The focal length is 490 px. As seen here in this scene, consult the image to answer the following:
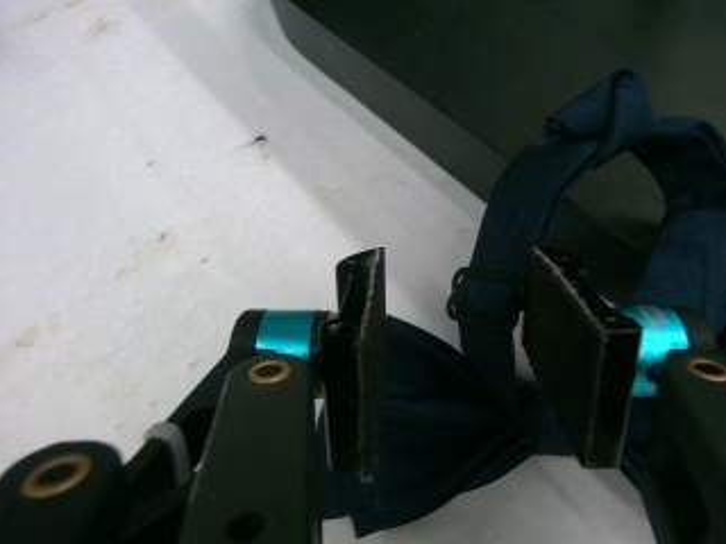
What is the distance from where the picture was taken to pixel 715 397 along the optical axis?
0.191ft

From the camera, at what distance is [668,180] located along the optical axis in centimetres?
10.3

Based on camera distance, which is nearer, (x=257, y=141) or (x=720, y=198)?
(x=720, y=198)

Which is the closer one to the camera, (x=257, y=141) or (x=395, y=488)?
(x=395, y=488)

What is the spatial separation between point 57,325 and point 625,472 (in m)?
0.17

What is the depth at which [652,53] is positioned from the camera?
0.17m

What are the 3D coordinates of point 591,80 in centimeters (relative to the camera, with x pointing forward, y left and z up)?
(16.8, -8.1, 6.8)

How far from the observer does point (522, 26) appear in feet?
0.62

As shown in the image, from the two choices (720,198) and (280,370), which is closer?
(280,370)

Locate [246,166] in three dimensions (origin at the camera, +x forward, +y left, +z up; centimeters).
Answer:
(18.6, 4.3, 3.9)

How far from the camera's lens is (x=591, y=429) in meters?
0.07

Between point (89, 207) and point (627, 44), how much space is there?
0.21 metres

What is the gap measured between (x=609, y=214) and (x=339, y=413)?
112 millimetres

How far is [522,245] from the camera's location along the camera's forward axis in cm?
9.7

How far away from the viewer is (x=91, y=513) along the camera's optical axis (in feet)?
0.16

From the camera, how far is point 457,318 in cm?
9.7

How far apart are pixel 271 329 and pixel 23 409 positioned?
12.2cm

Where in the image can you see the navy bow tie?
(652,193)
